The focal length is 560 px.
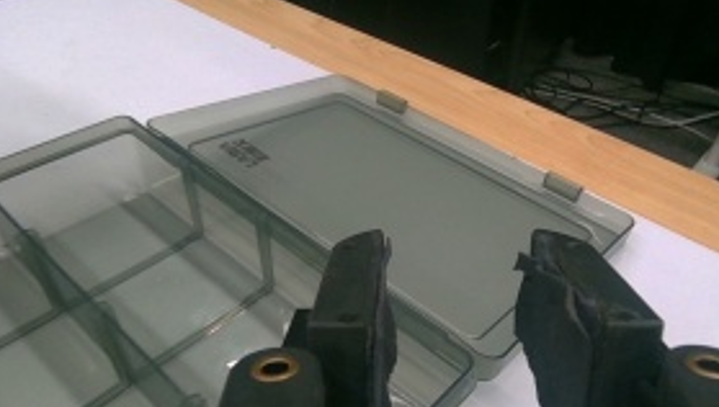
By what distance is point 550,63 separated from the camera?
6.324 ft

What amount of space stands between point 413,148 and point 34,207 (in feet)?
0.61

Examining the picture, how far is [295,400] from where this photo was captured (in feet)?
0.20

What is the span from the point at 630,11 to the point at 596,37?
0.464 ft

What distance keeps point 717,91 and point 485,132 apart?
182.2 centimetres

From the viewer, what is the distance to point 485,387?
0.20 meters

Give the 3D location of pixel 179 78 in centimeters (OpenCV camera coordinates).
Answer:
(-11.5, -8.0, 37.9)

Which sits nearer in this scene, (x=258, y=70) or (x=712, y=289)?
(x=712, y=289)

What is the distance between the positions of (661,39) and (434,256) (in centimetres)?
188.4

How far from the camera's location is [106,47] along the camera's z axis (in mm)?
408

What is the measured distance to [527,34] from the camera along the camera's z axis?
56.99 inches

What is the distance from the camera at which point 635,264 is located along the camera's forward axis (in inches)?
9.95

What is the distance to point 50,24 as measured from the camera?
1.409 feet

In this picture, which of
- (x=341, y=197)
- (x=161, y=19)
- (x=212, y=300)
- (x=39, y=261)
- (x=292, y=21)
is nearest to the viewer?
(x=39, y=261)

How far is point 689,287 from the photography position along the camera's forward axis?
241mm

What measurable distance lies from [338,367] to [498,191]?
23.5 centimetres

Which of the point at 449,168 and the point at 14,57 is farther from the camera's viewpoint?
the point at 14,57

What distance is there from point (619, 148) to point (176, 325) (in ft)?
0.98

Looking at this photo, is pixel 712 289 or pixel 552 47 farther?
pixel 552 47

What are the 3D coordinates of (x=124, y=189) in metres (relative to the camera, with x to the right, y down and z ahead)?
(-0.111, -0.006, 0.278)

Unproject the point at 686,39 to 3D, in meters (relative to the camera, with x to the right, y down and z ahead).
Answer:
(1.060, -0.531, 1.756)

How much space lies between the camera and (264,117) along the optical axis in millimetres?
342

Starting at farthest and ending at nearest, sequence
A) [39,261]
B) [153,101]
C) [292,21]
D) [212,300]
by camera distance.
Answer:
1. [292,21]
2. [153,101]
3. [212,300]
4. [39,261]
